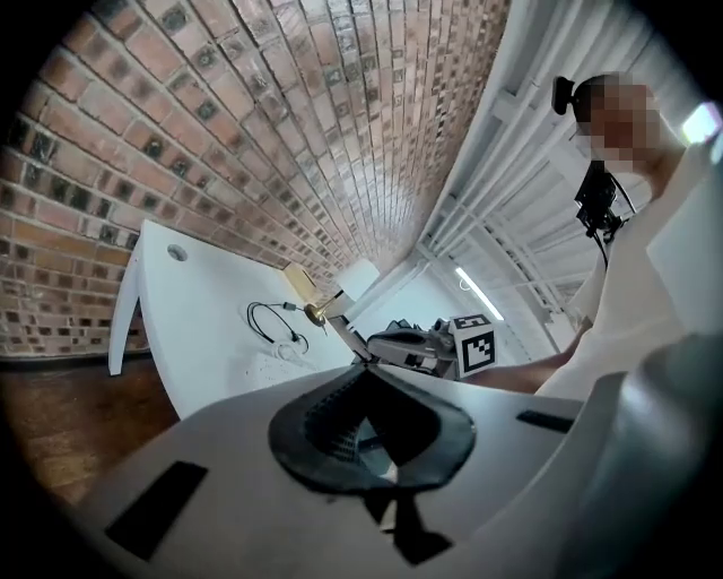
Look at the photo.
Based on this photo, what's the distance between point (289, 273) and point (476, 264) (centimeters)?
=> approximately 342 centimeters
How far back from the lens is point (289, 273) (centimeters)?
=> approximately 87 centimeters
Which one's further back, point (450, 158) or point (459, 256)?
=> point (459, 256)
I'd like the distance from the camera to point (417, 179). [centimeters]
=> approximately 109 centimeters
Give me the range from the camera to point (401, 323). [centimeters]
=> approximately 308 centimeters
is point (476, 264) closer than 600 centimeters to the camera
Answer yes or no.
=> yes
